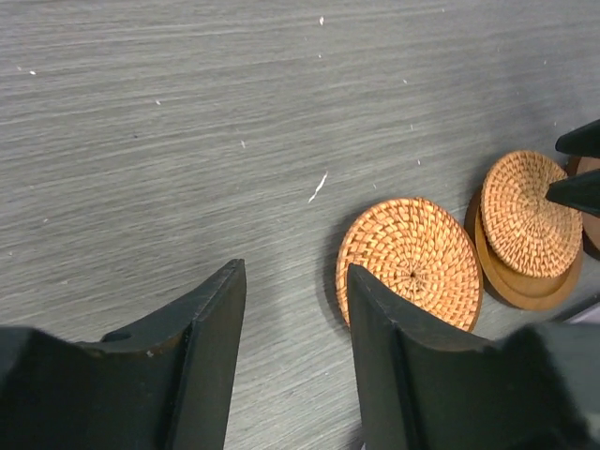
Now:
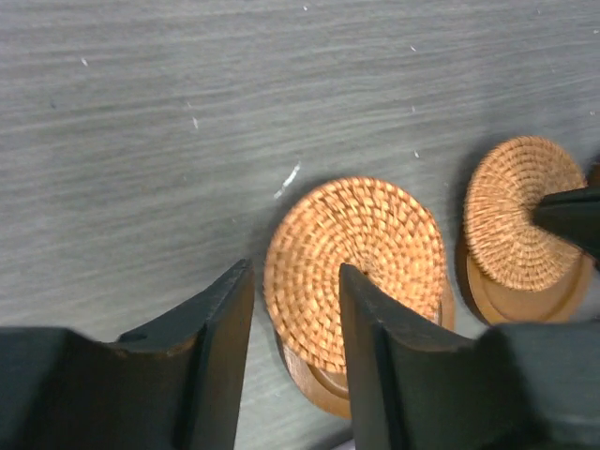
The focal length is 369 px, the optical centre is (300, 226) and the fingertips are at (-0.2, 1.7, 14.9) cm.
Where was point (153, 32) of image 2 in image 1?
[208, 79]
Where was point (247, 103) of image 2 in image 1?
[282, 127]
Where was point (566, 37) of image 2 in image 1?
[522, 67]
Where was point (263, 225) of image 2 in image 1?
[302, 224]
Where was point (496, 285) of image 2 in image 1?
[518, 274]
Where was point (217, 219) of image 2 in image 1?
[264, 220]
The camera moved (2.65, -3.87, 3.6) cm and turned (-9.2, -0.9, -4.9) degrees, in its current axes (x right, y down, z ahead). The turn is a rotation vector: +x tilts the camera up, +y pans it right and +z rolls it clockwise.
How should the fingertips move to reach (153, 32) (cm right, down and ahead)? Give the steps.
Match in image 1: (208, 79)
Lens distortion: small
Without the rotation = (208, 79) rotated by (9.2, 0.9, 4.9) degrees = (223, -2)
Disparity in x = 223 - 153 = 70 px
Pixels from centre = 223 - 300 = -77 px
Depth = (focal length · move right - pixels from centre · move ahead) / disparity = (369 · 2.65 - (-77) · 3.6) / 70 = (977.85 - (-277.2)) / 70 = 1255.05 / 70 = 17.9 cm
Right of the camera ≈ -7.3 cm
Down from the camera ≈ -9.5 cm
From the fingertips = (right, down, depth) - fingertips = (-7.3, -9.5, 17.9) - (-0.2, 1.7, 14.9) = (-7.1, -11.2, 3.0) cm
Would closing now pinch that exact spot? no
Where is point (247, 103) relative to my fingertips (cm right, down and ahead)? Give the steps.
Match in image 1: (282, 127)
Lens distortion: small
Without the rotation = (282, 127) rotated by (9.2, 0.9, 4.9) degrees = (299, 59)
Disparity in x = 299 - 247 = 52 px
Pixels from centre = 299 - 300 = -1 px
Depth = (focal length · move right - pixels from centre · move ahead) / disparity = (369 · 2.65 - (-1) · 3.6) / 52 = (977.85 - (-3.6)) / 52 = 981.45 / 52 = 18.9 cm
Right of the camera = (x - centre x) · depth / focal length = (247 - 300) · 18.9 / 369 = -2.7 cm
Down from the camera = (y - centre y) · depth / focal length = (103 - 226) · 18.9 / 369 = -6.3 cm
From the fingertips = (right, down, depth) - fingertips = (-2.7, -6.3, 18.9) - (-0.2, 1.7, 14.9) = (-2.5, -8.0, 4.0) cm
Would closing now pinch that exact spot? no
